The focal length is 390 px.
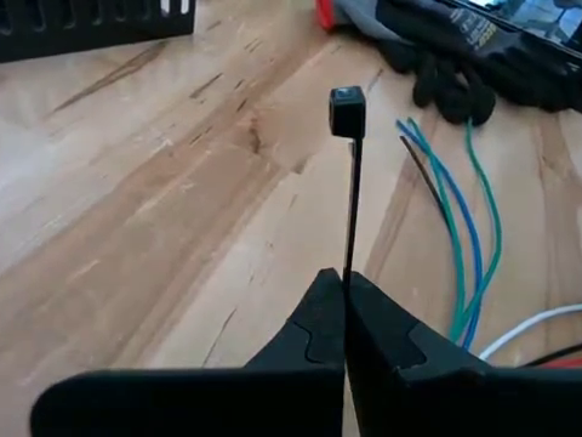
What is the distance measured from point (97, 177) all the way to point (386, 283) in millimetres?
123

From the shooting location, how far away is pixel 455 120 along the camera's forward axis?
259mm

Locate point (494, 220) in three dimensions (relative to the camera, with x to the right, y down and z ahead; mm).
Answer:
(106, 1, 199)

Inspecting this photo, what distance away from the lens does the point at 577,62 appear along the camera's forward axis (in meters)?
0.34

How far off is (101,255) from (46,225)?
2.3 centimetres

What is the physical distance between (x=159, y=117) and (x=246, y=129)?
0.04m

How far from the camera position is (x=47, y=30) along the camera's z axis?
0.20 m

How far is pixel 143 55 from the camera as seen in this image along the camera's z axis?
8.99 inches

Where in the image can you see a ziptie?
[353, 208]

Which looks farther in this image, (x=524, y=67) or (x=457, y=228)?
(x=524, y=67)

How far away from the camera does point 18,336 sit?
11.5 cm

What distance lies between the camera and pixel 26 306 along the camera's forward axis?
0.12 metres

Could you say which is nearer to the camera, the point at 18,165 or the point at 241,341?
the point at 241,341

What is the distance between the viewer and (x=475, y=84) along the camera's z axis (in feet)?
0.90

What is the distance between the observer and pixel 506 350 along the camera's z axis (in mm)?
146

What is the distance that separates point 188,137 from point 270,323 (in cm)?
10.0

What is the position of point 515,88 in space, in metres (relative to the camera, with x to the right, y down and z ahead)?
(0.175, -0.101, 0.297)

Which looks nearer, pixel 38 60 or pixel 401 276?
pixel 401 276
